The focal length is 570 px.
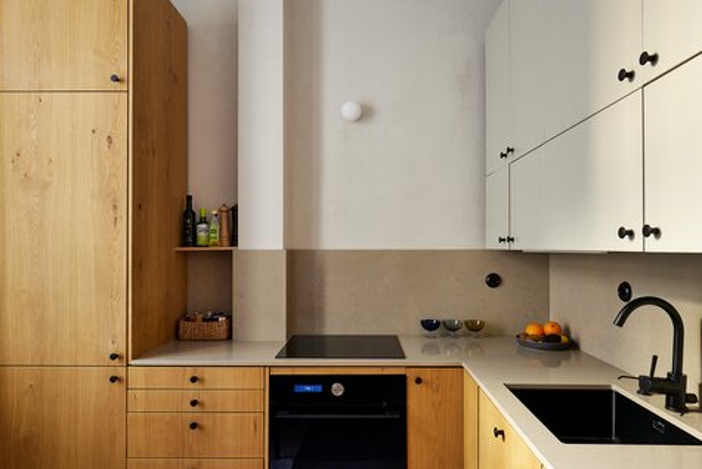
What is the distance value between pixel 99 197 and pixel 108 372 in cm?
72

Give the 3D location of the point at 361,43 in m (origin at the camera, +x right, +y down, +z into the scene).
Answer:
(0.06, -1.00, 3.00)

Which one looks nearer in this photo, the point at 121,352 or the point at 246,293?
the point at 121,352

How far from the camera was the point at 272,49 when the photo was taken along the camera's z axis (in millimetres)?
2844

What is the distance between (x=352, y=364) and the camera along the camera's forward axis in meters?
2.34

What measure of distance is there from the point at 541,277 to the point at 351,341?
3.44 feet

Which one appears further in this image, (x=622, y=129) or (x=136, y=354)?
(x=136, y=354)

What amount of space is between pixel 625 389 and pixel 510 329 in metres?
1.14

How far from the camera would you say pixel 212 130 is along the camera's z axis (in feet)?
9.85

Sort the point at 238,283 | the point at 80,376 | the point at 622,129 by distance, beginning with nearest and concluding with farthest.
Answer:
the point at 622,129
the point at 80,376
the point at 238,283

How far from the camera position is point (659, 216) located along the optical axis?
4.11 feet

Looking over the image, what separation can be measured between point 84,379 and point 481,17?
2557 millimetres

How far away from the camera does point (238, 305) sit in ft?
9.30

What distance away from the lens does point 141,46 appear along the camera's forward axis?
246cm

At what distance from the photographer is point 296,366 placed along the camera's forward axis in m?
2.35

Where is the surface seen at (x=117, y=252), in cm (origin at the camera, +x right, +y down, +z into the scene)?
(-96, 7, 236)

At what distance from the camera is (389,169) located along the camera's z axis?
299 centimetres

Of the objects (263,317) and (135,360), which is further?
(263,317)

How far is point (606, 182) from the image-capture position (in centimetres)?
152

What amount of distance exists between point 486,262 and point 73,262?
1946 millimetres

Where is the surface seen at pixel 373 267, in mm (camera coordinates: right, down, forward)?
(117, 171, 2978)

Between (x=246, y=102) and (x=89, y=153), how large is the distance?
2.61 feet

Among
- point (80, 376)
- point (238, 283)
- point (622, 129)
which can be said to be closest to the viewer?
point (622, 129)
